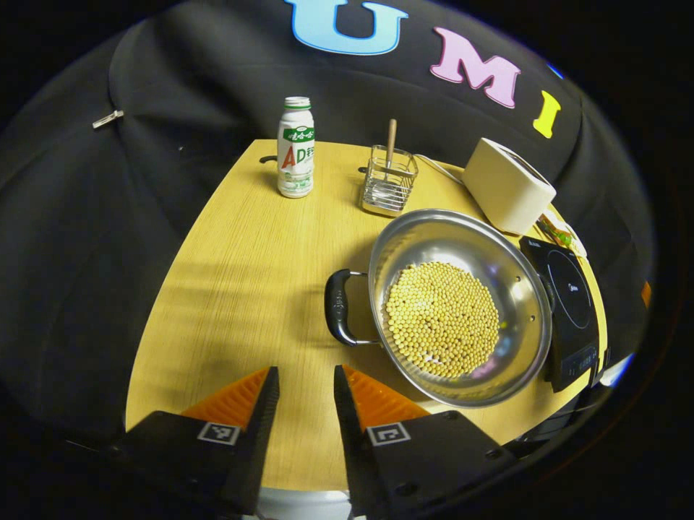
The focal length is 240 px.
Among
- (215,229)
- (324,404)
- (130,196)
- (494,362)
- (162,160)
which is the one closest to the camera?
(324,404)

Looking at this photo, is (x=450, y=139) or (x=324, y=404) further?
(x=450, y=139)

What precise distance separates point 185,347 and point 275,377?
0.16 meters

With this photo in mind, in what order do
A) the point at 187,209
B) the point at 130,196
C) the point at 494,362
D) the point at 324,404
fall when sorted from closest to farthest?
the point at 324,404 < the point at 494,362 < the point at 130,196 < the point at 187,209

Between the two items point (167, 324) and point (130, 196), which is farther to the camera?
point (130, 196)

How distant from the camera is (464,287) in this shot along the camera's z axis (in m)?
0.32

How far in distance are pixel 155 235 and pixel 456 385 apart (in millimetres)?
839

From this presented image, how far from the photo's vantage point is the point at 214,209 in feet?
1.09

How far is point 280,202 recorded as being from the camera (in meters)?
0.38

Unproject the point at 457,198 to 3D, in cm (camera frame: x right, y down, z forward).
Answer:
(27.6, -16.7, 50.9)

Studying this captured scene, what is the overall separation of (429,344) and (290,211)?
0.991 ft

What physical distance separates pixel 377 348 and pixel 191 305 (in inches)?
8.91

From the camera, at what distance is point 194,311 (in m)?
0.22

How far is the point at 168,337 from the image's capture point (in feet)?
0.63

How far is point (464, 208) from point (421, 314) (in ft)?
1.15

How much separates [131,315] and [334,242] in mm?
672

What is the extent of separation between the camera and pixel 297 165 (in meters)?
0.33

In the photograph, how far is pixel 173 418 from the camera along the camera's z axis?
5.1cm

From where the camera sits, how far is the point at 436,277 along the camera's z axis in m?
0.32

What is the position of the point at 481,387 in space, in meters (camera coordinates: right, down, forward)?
(0.171, 0.169, 0.205)

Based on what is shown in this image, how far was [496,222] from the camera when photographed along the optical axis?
432mm

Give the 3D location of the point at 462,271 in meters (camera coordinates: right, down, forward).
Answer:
(0.184, 0.020, 0.339)

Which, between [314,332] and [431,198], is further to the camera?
[431,198]
